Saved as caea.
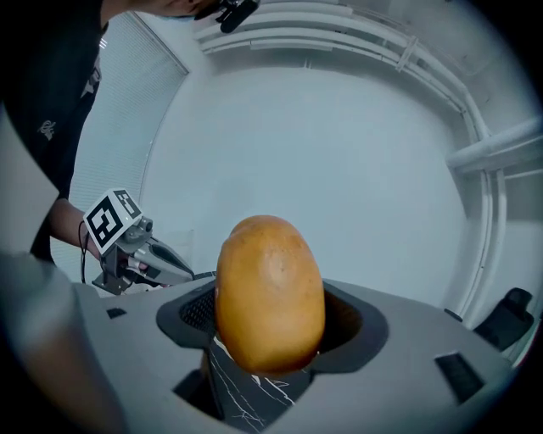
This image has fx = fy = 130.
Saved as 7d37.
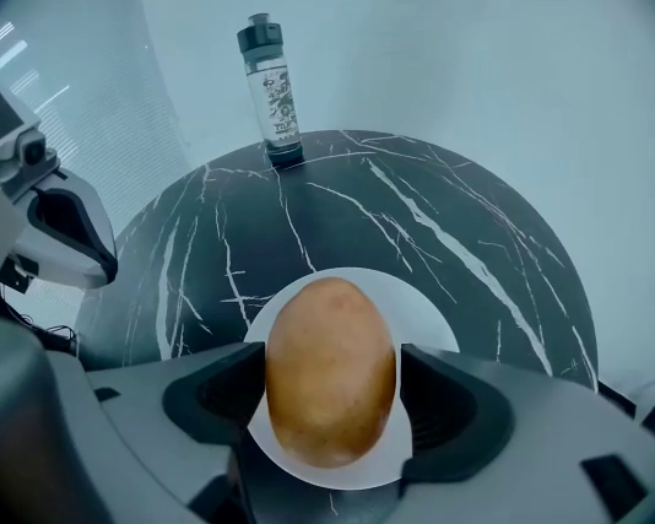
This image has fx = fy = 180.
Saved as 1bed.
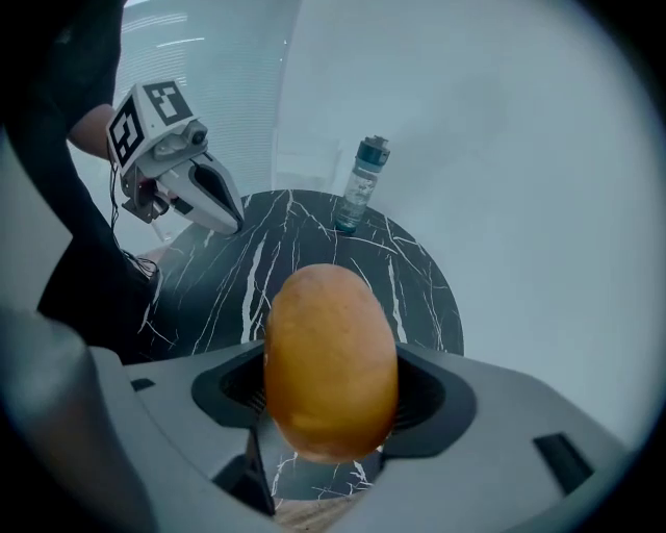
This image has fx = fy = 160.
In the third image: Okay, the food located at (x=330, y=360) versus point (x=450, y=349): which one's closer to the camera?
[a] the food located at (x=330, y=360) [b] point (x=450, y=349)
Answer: a
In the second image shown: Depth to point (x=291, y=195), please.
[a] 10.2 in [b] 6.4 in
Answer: a
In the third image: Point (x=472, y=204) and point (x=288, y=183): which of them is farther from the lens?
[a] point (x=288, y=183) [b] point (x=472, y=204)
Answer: a
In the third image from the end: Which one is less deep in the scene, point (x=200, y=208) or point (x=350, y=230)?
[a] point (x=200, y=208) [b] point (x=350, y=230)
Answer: b
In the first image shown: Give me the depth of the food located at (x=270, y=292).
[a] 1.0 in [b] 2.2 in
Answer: b
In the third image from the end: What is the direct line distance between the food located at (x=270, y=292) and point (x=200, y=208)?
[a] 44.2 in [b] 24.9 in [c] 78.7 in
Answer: a
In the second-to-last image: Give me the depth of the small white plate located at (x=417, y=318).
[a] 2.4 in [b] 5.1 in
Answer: b
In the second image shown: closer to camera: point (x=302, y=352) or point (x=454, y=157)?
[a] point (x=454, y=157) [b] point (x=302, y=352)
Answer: b
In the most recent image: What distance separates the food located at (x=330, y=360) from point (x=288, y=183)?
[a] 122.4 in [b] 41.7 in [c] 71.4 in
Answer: b
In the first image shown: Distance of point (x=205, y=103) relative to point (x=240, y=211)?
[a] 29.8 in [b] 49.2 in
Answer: b
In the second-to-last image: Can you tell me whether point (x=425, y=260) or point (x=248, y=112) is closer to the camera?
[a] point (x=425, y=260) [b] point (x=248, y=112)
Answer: a
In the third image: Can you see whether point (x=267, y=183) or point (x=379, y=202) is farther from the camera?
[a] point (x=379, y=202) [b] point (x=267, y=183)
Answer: b
